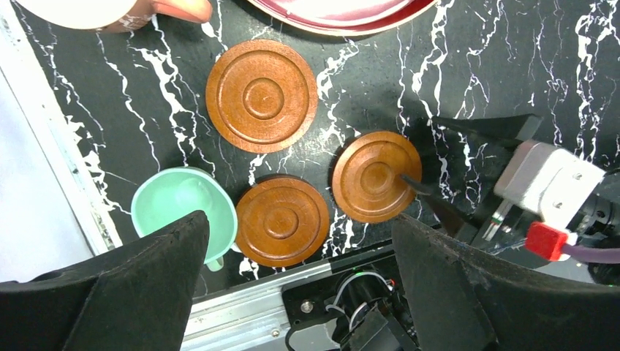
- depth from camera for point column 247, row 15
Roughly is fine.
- about 295mm
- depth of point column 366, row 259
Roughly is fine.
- about 407mm
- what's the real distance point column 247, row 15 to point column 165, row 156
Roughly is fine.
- about 158mm
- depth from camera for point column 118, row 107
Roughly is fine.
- about 295mm
